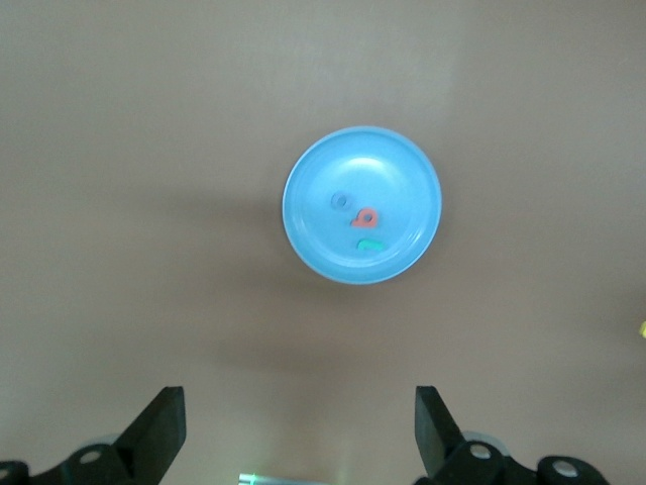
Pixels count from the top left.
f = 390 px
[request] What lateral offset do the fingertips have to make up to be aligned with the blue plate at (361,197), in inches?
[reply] right 2.2
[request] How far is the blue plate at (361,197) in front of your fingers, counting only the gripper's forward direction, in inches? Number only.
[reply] 13.8
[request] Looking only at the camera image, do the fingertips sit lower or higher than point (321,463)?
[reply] higher
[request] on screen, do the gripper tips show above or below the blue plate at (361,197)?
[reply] below
